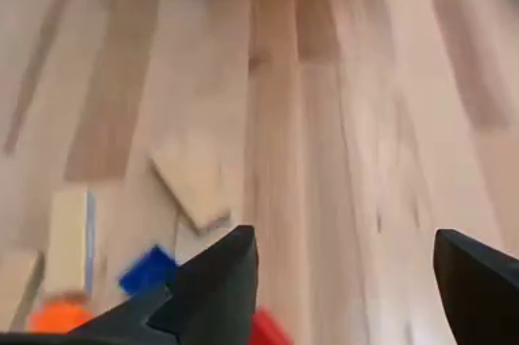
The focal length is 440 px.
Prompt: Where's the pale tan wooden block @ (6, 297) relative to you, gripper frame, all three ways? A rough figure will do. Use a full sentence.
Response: The three-part move needed to put the fingertips on the pale tan wooden block @ (6, 297) is 195 mm to the left, 106 mm down and 123 mm forward.

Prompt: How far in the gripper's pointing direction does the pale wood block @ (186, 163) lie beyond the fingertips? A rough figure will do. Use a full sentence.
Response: For the fingertips to be even with the pale wood block @ (186, 163), the arm must advance 197 mm.

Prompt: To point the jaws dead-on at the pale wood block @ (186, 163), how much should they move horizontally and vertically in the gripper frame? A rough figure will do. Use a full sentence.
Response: The in-plane displacement from the gripper axis to the pale wood block @ (186, 163) amounts to 100 mm to the left and 47 mm down.

